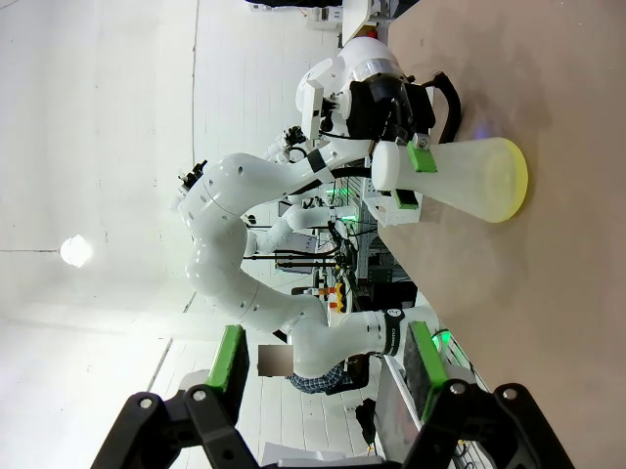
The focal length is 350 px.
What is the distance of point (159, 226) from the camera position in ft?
14.203

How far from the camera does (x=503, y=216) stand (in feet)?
1.251

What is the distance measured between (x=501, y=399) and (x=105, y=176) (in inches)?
192.55

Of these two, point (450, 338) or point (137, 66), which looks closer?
point (450, 338)

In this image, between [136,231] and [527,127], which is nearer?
[527,127]

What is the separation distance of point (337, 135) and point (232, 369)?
1.316 feet

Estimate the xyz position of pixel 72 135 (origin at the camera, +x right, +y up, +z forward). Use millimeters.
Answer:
(-3206, 1380, 3747)

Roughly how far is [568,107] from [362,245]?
5.466 ft

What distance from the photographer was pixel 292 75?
3.992m

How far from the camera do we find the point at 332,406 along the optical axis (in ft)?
9.763

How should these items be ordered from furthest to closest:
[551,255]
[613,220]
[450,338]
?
1. [450,338]
2. [551,255]
3. [613,220]

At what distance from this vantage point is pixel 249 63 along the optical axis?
386.7cm

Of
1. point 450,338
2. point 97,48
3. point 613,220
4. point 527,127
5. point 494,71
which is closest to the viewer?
point 613,220

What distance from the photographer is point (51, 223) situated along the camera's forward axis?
13.106 ft

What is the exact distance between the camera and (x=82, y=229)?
13.525 feet

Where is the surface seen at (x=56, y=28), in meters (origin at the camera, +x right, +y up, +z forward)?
(-3.536, 2.879, 3.213)

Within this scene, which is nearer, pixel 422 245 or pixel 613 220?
pixel 613 220

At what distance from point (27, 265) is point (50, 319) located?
1.144 m

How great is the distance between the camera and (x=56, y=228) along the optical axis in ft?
13.233

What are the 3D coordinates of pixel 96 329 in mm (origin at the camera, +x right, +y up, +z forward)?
(-2656, -1093, 3612)

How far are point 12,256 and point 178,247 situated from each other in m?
2.779

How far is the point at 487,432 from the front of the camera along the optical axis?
0.087 meters

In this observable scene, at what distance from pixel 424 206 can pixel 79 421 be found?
3447 mm
